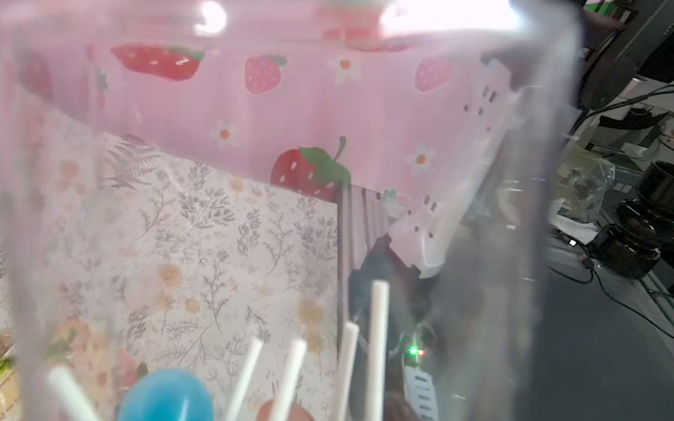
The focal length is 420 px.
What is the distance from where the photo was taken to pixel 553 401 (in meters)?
0.587

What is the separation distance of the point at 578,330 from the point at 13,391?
28.50 inches

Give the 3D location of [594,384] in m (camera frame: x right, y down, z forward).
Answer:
(0.322, 0.204, 0.629)

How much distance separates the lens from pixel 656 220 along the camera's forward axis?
0.797 m

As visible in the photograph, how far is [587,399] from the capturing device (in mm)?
607

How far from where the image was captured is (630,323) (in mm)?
743

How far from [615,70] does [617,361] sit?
0.456 m

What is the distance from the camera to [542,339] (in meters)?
0.659

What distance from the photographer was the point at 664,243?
0.800m

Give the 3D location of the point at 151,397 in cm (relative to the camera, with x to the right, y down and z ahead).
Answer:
(-3.2, 3.0, 7.2)

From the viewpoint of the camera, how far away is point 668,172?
77.4 centimetres

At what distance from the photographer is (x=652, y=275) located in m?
0.868
